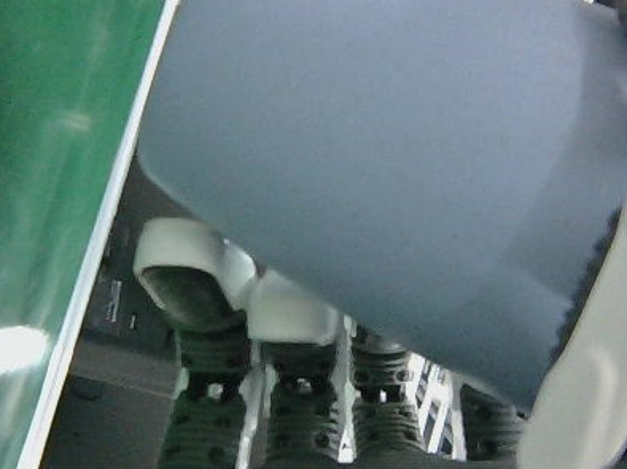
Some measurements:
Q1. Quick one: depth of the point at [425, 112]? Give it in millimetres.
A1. Somewhere near 97 mm.

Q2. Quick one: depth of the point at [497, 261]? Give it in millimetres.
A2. Somewhere near 97 mm.

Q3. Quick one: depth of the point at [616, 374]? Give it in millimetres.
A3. Somewhere near 68 mm.

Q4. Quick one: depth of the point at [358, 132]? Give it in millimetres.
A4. Somewhere near 99 mm.

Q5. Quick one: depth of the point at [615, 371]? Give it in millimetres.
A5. Somewhere near 68 mm.

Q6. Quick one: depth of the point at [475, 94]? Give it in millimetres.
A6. Somewhere near 97 mm.

